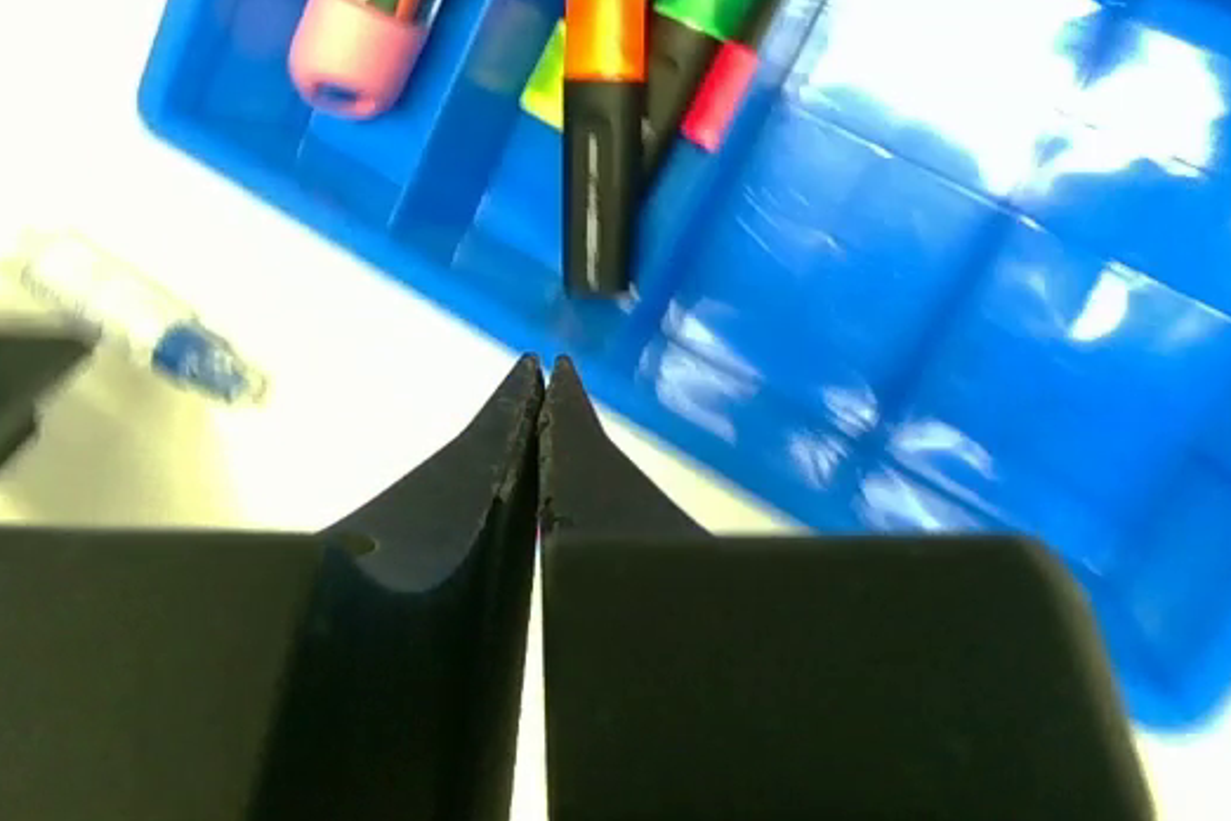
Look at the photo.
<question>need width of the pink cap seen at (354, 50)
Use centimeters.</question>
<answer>4.0 cm</answer>
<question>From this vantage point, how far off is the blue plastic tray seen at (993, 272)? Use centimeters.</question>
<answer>29.1 cm</answer>
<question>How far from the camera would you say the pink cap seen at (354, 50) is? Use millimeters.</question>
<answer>316 mm</answer>
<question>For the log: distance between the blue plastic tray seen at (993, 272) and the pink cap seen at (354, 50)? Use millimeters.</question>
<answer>223 mm</answer>
